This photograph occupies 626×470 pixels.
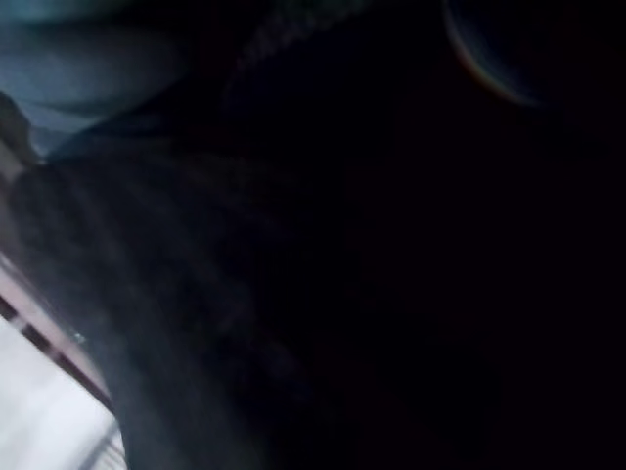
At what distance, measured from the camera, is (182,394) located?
0.05m

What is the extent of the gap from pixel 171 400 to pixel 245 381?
1.2 cm

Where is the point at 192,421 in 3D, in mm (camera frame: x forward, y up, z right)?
(46, -25, -16)

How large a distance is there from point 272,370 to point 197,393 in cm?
1.2

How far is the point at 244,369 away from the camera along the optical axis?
5.0 centimetres

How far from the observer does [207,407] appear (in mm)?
46

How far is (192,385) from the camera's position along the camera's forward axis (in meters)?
0.05

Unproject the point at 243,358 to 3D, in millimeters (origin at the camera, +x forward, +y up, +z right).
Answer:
(53, -19, -10)

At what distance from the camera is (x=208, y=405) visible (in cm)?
4.6

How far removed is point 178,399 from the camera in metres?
0.05

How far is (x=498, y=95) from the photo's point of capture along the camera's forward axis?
74mm

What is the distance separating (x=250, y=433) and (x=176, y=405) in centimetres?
1.3

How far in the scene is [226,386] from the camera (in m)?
0.05

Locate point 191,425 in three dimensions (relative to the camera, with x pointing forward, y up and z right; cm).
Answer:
(4.5, -2.6, -1.6)
